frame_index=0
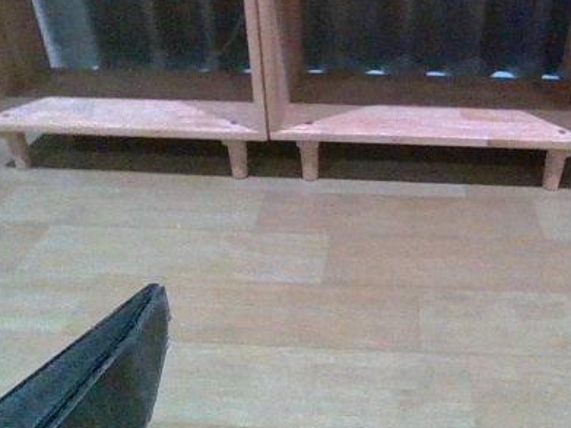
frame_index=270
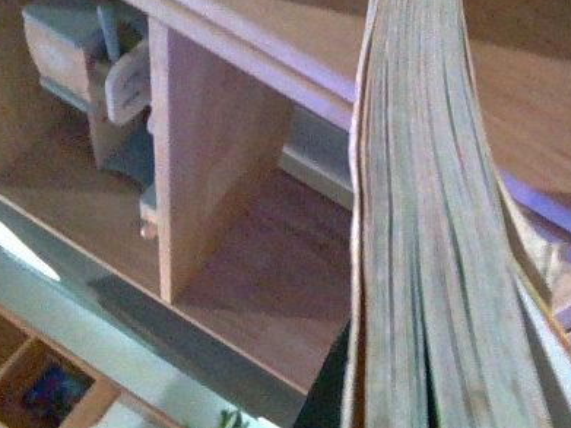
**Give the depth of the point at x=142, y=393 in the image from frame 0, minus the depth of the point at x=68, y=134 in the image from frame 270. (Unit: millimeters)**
-908 millimetres

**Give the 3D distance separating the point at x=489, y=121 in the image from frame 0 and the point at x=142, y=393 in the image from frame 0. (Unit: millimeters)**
1073 millimetres

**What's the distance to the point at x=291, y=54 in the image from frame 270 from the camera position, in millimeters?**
351 millimetres

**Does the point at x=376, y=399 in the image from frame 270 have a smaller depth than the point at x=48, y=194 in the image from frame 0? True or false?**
True

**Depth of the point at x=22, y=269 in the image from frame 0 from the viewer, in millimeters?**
984 millimetres

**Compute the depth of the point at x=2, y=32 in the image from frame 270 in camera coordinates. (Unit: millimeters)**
770 millimetres

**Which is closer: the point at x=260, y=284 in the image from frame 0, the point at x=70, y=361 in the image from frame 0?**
The point at x=70, y=361 in the image from frame 0

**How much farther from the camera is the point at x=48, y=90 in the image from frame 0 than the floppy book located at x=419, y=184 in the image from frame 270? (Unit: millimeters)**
1180 millimetres

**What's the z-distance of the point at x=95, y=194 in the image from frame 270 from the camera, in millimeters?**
967 millimetres

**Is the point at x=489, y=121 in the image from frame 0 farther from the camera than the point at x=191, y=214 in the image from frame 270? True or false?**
True

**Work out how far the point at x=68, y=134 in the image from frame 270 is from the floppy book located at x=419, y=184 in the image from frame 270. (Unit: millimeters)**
1011 millimetres

